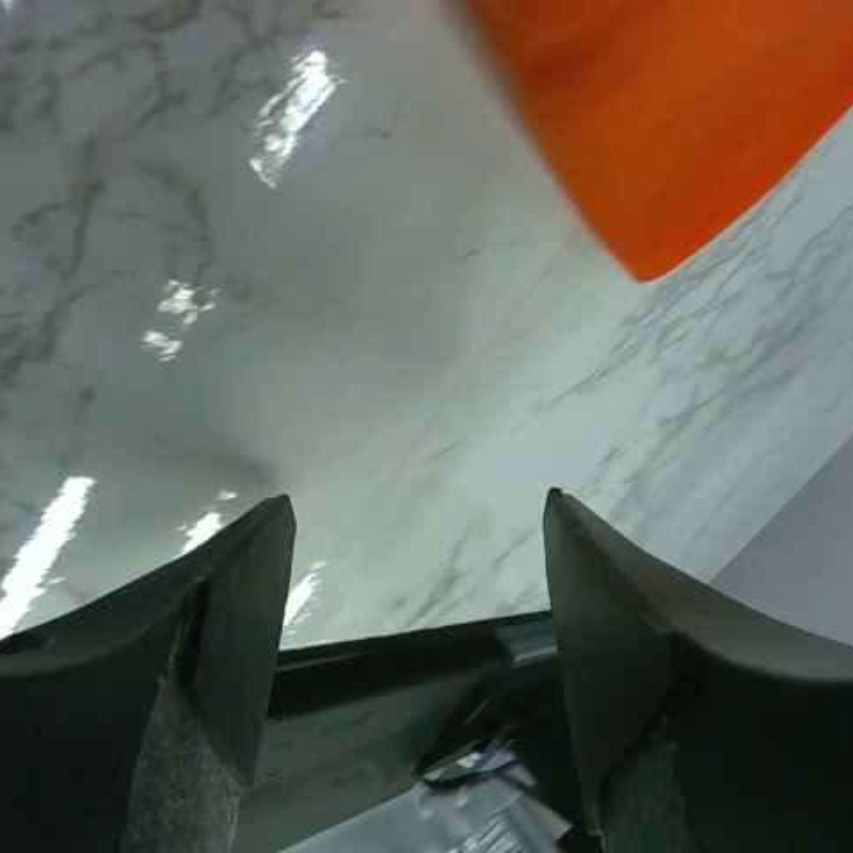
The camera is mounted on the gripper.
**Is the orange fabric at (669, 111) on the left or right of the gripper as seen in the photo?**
Going by the photo, right.

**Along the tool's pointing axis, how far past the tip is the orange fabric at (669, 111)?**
Estimated 4.4 centimeters.

